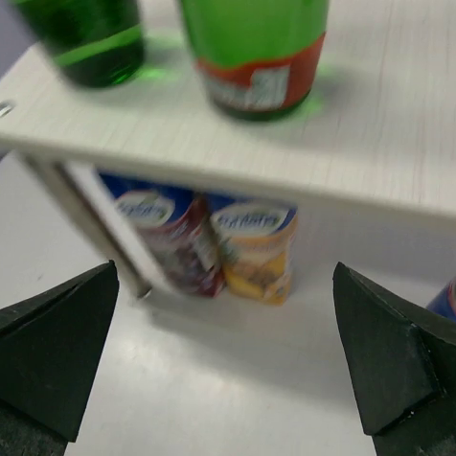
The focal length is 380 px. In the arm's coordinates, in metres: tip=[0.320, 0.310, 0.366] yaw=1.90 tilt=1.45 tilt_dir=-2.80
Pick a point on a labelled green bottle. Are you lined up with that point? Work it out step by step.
Labelled green bottle: at (91, 37)
Where the gripper would land if lowered straight down: (267, 403)
Gap right in the image ≈ -0.070 m
Gap up in the image ≈ 0.129 m
Image right, in the arm's axes = (cos(yaw), sin(yaw)) = (cos(1.90), sin(1.90)) = (-0.323, 0.946)
Image up, in the arm's axes = (-sin(yaw), cos(yaw)) = (-0.946, -0.323)
Move = gap right × image right + gap up × image up = -0.070 × (-0.323, 0.946) + 0.129 × (-0.946, -0.323) = (-0.099, -0.108) m
New position = tip + move = (0.320, 0.310) + (-0.099, -0.108) = (0.221, 0.202) m
Length of the move = √((-0.099)² + (-0.108)²) = 0.147 m
Lined up (within 0.02 m)? 0.147 ≥ 0.02, so no
